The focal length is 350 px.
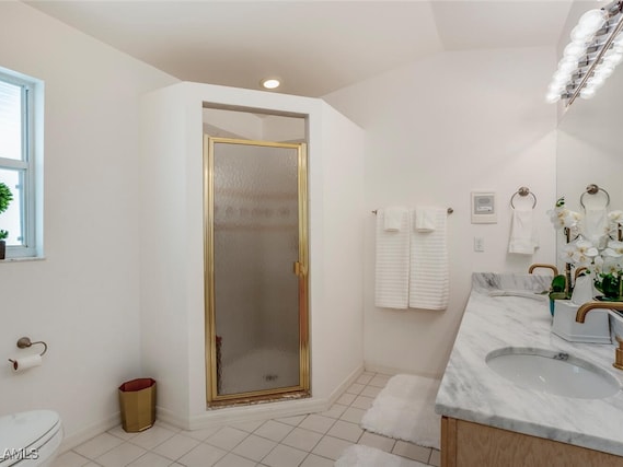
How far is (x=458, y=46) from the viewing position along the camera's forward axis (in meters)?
2.58

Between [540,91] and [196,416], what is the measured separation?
123 inches

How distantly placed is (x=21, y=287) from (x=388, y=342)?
2475 millimetres

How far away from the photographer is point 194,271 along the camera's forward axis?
2.09 m

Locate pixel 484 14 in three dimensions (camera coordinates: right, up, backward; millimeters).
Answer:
(1067, 1350, -2163)

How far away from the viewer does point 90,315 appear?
2.05 metres

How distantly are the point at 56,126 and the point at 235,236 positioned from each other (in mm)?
1121

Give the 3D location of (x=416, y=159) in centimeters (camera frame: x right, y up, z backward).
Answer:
(84, 59, -280)

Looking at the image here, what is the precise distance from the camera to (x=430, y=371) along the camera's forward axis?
2.80 meters

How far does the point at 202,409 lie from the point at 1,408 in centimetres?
95

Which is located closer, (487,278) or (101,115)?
(101,115)

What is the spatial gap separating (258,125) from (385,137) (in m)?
1.22

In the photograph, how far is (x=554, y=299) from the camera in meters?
1.56

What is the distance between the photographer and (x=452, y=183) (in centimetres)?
270

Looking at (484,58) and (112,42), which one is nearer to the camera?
(112,42)

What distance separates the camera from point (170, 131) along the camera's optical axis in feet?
6.96

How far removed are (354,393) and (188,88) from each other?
235cm

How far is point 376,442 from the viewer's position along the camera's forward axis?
199 cm

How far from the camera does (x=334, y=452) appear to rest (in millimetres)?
1902

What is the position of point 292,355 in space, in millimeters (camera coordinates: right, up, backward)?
(-125, -830, -2379)
